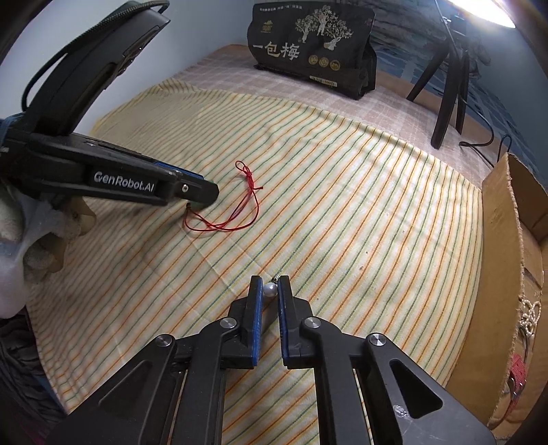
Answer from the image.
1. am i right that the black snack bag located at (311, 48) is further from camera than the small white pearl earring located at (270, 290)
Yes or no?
yes
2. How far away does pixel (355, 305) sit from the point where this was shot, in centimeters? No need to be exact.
12 cm
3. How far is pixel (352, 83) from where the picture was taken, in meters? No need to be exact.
0.23 m
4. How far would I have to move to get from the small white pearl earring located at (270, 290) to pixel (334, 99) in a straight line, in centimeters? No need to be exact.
26 cm
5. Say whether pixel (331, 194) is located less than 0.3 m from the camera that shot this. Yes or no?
yes
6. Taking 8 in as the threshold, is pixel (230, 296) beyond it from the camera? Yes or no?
no
